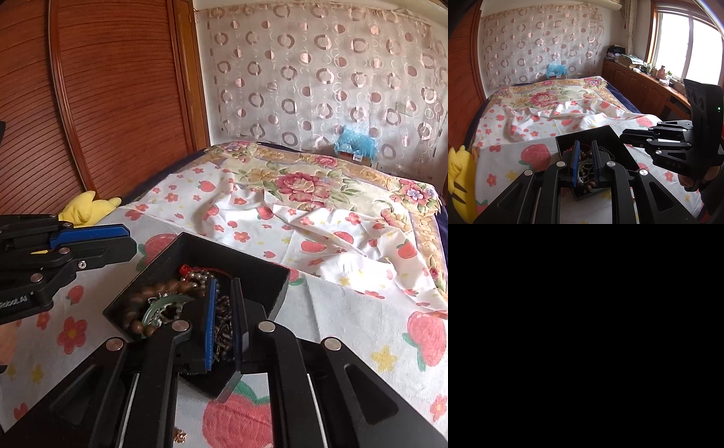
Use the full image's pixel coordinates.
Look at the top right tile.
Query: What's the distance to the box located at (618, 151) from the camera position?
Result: 0.221 meters.
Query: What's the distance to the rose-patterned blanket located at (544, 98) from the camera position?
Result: 0.951 meters.
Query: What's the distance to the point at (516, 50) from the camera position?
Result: 1.227 meters.
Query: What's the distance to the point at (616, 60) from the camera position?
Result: 1.729 meters.
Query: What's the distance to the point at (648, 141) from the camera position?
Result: 0.123 meters.
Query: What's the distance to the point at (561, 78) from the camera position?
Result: 1.678 meters.
